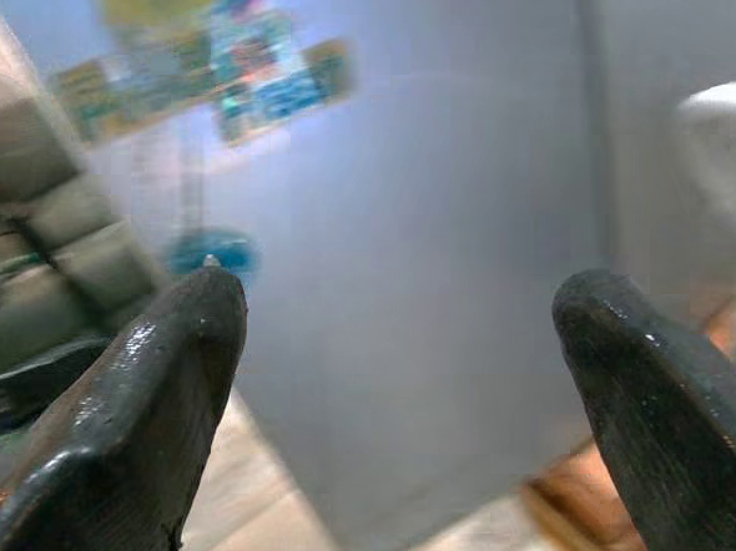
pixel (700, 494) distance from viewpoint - 6.2 cm
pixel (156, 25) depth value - 33.3 cm
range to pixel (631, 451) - 7.6 cm
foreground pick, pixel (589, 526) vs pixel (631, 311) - Pixel (631, 311)
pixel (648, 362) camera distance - 6.9 cm
